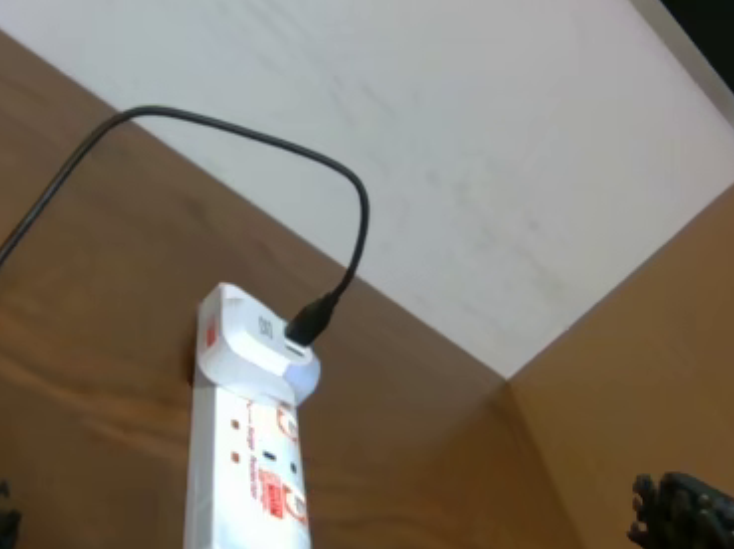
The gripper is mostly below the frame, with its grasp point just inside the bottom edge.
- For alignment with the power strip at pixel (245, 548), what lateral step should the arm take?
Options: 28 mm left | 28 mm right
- 28 mm left
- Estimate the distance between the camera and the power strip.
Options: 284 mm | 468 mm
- 284 mm
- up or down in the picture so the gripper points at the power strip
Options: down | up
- down
